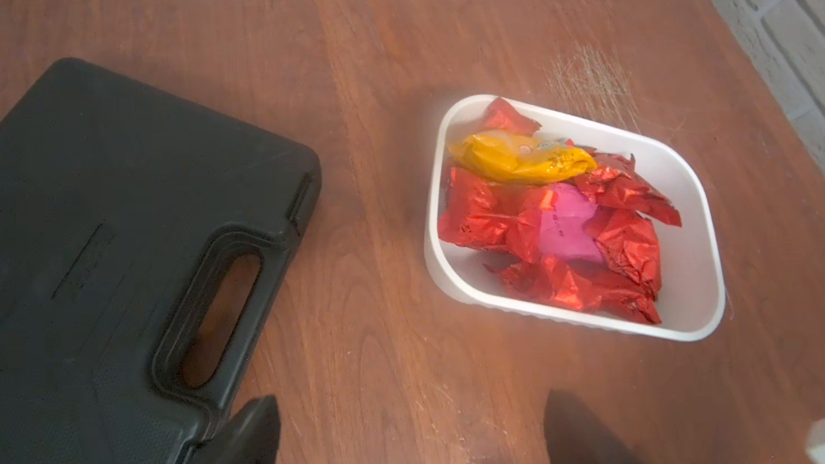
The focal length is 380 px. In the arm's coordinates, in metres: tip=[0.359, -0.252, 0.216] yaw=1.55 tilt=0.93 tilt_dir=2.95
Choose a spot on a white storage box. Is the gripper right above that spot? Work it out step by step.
White storage box: pixel (691, 294)
Spot straight below the gripper: (352, 394)
Offset right in the picture ≈ 0.272 m
Offset up in the picture ≈ 0.070 m
Picture right, in the arm's axes = (cos(yaw), sin(yaw)) = (cos(1.55), sin(1.55)) = (0.021, 1.000)
Picture up, in the arm's axes = (-sin(yaw), cos(yaw)) = (-1.000, 0.021)
Move = offset right × picture right + offset up × picture up = 0.272 × (0.021, 1.000) + 0.070 × (-1.000, 0.021) = (-0.064, 0.273) m
Goal = tip + move = (0.359, -0.252) + (-0.064, 0.273) = (0.295, 0.021) m
Distance to move = √((-0.064)² + 0.273²) = 0.280 m
Lined up (within 0.02 m)? 0.280 ≥ 0.02, so no
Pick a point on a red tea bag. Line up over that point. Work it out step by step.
Red tea bag: pixel (612, 186)
Spot straight below the gripper: (352, 394)
Offset right in the picture ≈ 0.194 m
Offset up in the picture ≈ 0.143 m
Picture right, in the arm's axes = (cos(yaw), sin(yaw)) = (cos(1.55), sin(1.55)) = (0.021, 1.000)
Picture up, in the arm's axes = (-sin(yaw), cos(yaw)) = (-1.000, 0.021)
Move = offset right × picture right + offset up × picture up = 0.194 × (0.021, 1.000) + 0.143 × (-1.000, 0.021) = (-0.139, 0.197) m
Goal = tip + move = (0.359, -0.252) + (-0.139, 0.197) = (0.220, -0.055) m
Distance to move = √((-0.139)² + 0.197²) = 0.241 m
Lined up already (within 0.02 m)? 0.241 ≥ 0.02, so no
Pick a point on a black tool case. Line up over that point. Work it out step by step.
Black tool case: pixel (53, 268)
Spot straight below the gripper: (352, 394)
Offset right in the picture ≈ -0.174 m
Offset up in the picture ≈ 0.059 m
Picture right, in the arm's axes = (cos(yaw), sin(yaw)) = (cos(1.55), sin(1.55)) = (0.021, 1.000)
Picture up, in the arm's axes = (-sin(yaw), cos(yaw)) = (-1.000, 0.021)
Move = offset right × picture right + offset up × picture up = -0.174 × (0.021, 1.000) + 0.059 × (-1.000, 0.021) = (-0.063, -0.173) m
Goal = tip + move = (0.359, -0.252) + (-0.063, -0.173) = (0.296, -0.425) m
Distance to move = √((-0.063)² + (-0.173)²) = 0.184 m
Lined up already (within 0.02 m)? 0.184 ≥ 0.02, so no
